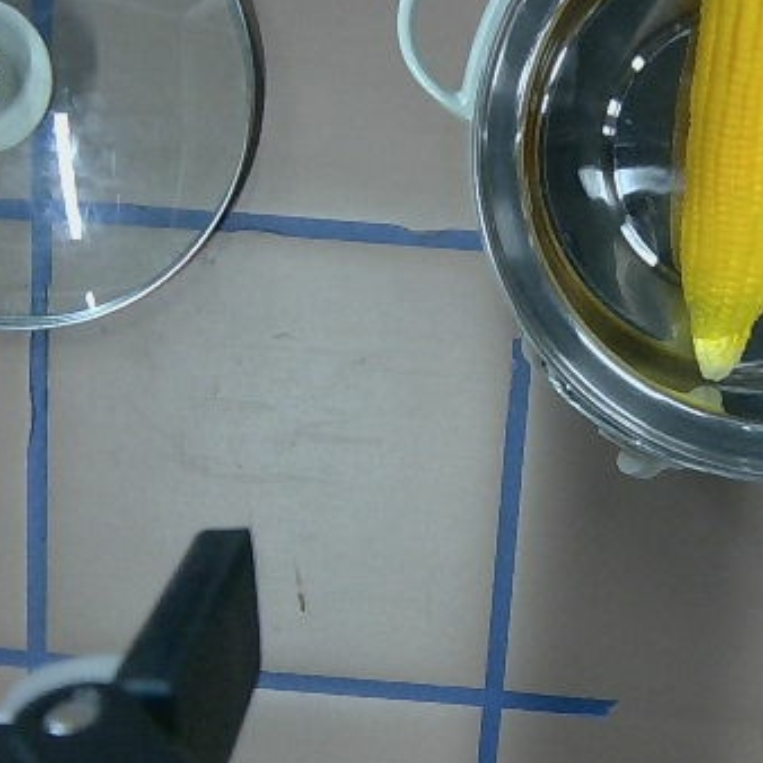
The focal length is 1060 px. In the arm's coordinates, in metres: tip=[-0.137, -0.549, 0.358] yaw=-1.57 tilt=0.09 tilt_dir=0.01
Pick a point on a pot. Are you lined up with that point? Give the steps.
Pot: at (509, 188)
Where the gripper would land: (543, 336)
Gap right in the picture ≈ -0.011 m
Gap up in the picture ≈ 0.052 m
Picture right, in the arm's axes = (cos(yaw), sin(yaw)) = (cos(-1.57), sin(-1.57)) = (0.001, -1.000)
Picture up, in the arm's axes = (-sin(yaw), cos(yaw)) = (1.000, 0.001)
Move = gap right · picture right + gap up · picture up = -0.011 · (0.001, -1.000) + 0.052 · (1.000, 0.001) = (0.052, 0.011) m
New position = tip + move = (-0.137, -0.549) + (0.052, 0.011) = (-0.085, -0.538) m
Distance to move = √(0.052² + 0.011²) = 0.053 m
Lined up (within 0.02 m)? 0.053 ≥ 0.02, so no
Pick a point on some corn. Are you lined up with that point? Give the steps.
Corn: at (757, 120)
Where the gripper would land: (543, 336)
Gap right in the picture ≈ 0.084 m
Gap up in the picture ≈ 0.076 m
Picture right, in the arm's axes = (cos(yaw), sin(yaw)) = (cos(-1.57), sin(-1.57)) = (0.001, -1.000)
Picture up, in the arm's axes = (-sin(yaw), cos(yaw)) = (1.000, 0.001)
Move = gap right · picture right + gap up · picture up = 0.084 · (0.001, -1.000) + 0.076 · (1.000, 0.001) = (0.076, -0.084) m
New position = tip + move = (-0.137, -0.549) + (0.076, -0.084) = (-0.061, -0.633) m
Distance to move = √(0.076² + (-0.084)²) = 0.113 m
Lined up (within 0.02 m)? 0.113 ≥ 0.02, so no
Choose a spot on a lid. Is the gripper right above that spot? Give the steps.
Lid: at (7, 73)
Where the gripper would land: (543, 336)
Gap right in the picture ≈ -0.230 m
Gap up in the picture ≈ 0.105 m
Picture right, in the arm's axes = (cos(yaw), sin(yaw)) = (cos(-1.57), sin(-1.57)) = (0.001, -1.000)
Picture up, in the arm's axes = (-sin(yaw), cos(yaw)) = (1.000, 0.001)
Move = gap right · picture right + gap up · picture up = -0.230 · (0.001, -1.000) + 0.105 · (1.000, 0.001) = (0.105, 0.230) m
New position = tip + move = (-0.137, -0.549) + (0.105, 0.230) = (-0.032, -0.319) m
Distance to move = √(0.105² + 0.230²) = 0.253 m
Lined up (within 0.02 m)? 0.253 ≥ 0.02, so no
